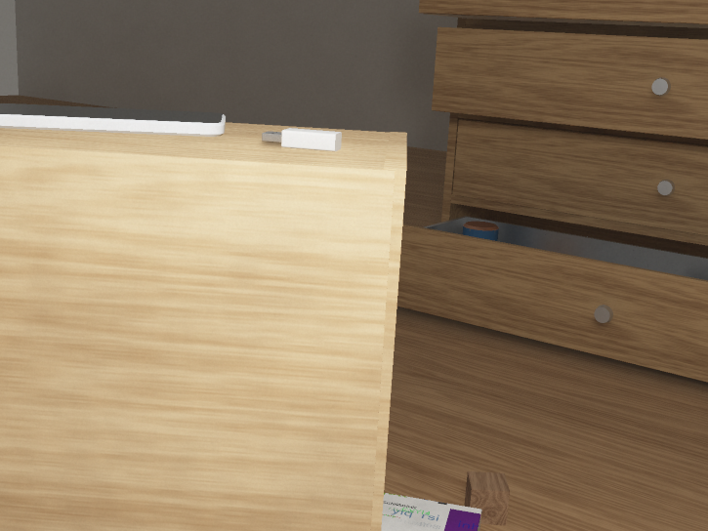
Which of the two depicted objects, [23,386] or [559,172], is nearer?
[23,386]

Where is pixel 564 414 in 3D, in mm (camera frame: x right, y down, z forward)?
(280, 197, 1198)

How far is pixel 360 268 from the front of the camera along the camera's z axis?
0.458 m

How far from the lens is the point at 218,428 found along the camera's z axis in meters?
0.484

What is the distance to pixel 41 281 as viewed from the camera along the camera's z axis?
1.542 ft

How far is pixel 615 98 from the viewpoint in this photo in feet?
4.687

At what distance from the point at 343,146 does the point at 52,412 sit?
0.722ft

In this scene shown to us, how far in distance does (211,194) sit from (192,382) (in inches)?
4.00

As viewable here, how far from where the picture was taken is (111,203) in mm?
458

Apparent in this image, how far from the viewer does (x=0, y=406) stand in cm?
48.9

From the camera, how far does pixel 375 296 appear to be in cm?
46.1

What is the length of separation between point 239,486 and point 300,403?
6.0cm

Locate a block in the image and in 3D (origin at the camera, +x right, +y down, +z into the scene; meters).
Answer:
(488, 496), at (0.135, 0.231, 0.904)

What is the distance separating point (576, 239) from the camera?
167.0cm

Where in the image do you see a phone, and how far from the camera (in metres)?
(98, 119), 0.532 metres

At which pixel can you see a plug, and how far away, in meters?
(306, 139), 0.505 meters

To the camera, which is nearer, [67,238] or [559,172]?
[67,238]

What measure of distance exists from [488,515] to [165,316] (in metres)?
0.546

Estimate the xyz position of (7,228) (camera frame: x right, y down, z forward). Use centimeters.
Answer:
(-17.8, -1.9, 46.4)
